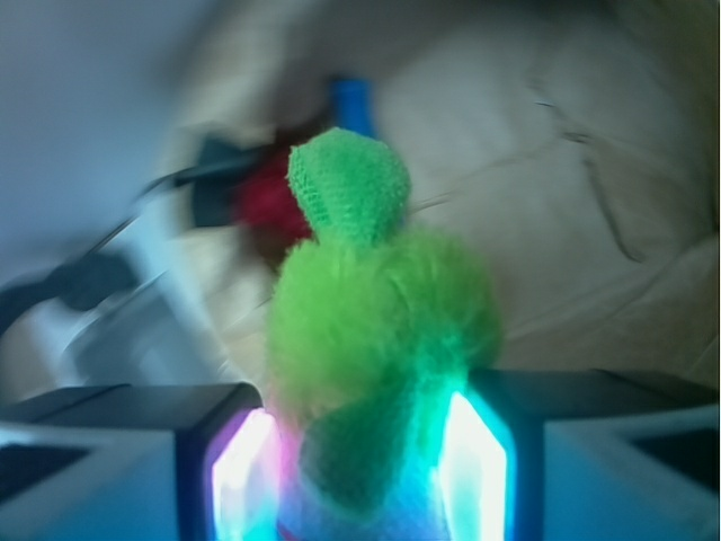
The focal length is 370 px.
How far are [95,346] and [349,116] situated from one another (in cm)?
28.2

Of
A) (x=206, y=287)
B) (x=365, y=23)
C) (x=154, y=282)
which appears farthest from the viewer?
(x=154, y=282)

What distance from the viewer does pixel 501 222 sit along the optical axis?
0.21 m

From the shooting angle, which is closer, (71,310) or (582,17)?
(582,17)

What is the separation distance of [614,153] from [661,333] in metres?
0.10

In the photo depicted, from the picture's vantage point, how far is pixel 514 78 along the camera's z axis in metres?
0.19

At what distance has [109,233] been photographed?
27.9 cm

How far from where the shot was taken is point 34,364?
0.32 metres

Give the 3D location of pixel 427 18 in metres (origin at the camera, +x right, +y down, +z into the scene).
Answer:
(0.044, -0.133, 0.185)

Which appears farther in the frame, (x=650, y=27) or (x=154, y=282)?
(x=154, y=282)

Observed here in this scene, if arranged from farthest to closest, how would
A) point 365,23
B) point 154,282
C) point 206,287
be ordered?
point 154,282 → point 365,23 → point 206,287

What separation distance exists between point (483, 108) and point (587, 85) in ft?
0.18

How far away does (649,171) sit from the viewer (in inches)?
7.34

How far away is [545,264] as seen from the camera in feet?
0.68

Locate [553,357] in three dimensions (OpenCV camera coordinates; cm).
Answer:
(12.4, 4.8, 21.3)

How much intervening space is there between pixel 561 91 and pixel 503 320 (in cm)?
13.1

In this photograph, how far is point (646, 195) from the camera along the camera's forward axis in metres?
0.19

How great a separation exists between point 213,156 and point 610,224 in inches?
8.08

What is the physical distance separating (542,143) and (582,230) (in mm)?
53

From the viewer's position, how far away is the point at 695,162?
17.8cm

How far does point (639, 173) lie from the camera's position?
0.19 metres

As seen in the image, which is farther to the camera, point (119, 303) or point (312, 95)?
point (119, 303)

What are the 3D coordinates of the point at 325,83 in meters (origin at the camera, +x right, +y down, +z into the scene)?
(-0.009, -0.103, 0.196)
